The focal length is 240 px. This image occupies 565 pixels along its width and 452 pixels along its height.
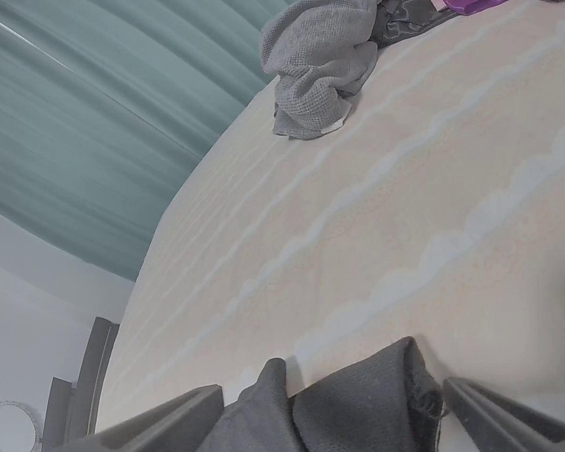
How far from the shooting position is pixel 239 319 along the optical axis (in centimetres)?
19.0

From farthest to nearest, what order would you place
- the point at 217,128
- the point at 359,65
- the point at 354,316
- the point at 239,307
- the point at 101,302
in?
the point at 101,302, the point at 217,128, the point at 359,65, the point at 239,307, the point at 354,316

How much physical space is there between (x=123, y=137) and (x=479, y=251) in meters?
1.796

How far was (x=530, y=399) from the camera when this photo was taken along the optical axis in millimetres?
39

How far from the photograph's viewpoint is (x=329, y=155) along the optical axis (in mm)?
220

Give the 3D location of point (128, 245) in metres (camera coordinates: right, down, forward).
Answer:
(-1.338, 0.129, 1.999)

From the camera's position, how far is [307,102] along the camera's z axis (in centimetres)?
22.7

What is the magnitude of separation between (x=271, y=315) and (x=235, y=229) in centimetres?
15.4

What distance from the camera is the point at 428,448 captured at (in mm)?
52

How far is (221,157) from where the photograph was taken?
71.4 cm

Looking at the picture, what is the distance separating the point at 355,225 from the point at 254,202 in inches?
6.71

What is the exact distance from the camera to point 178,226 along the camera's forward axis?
2.176 feet

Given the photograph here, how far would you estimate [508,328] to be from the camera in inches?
2.23

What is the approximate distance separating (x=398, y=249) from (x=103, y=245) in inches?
97.77

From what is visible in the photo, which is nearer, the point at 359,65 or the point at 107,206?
the point at 359,65

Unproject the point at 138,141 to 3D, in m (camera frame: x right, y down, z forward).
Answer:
(-0.893, -0.535, 1.432)

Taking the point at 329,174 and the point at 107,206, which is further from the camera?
the point at 107,206

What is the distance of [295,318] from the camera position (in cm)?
14.2

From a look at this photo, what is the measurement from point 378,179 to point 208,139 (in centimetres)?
149.5

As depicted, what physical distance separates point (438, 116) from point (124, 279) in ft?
9.245

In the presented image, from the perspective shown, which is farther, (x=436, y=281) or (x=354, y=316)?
(x=354, y=316)

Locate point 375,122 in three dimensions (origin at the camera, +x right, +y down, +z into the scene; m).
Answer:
(0.075, -0.090, 0.195)

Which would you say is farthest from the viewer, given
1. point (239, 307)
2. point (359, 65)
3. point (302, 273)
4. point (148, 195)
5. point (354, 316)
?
point (148, 195)
